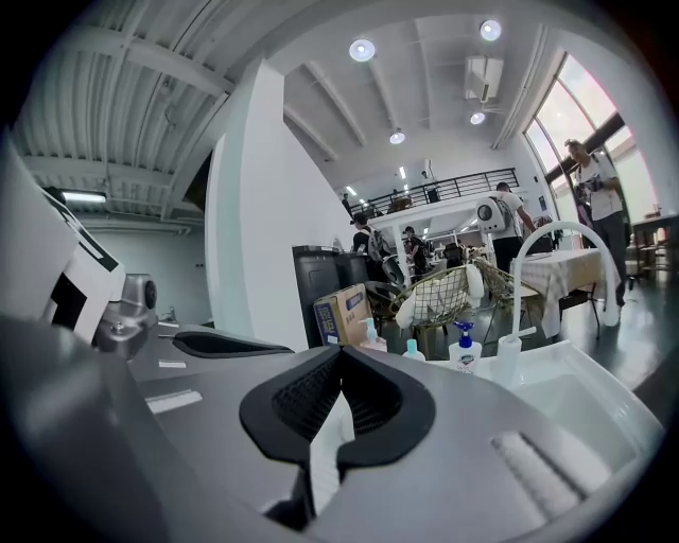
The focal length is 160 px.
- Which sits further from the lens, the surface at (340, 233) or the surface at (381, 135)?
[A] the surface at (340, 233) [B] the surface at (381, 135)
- [B]
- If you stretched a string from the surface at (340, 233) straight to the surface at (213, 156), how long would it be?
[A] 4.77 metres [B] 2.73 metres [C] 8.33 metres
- [B]
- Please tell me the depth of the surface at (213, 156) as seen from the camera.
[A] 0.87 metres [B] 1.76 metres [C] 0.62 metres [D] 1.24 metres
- [D]
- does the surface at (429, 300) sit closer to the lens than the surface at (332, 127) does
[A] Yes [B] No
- [A]
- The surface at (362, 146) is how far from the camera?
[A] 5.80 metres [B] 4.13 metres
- [A]
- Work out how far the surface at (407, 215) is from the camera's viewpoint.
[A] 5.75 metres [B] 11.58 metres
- [A]
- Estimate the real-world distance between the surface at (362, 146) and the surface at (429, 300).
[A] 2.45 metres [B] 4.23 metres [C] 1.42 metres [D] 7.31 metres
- [D]
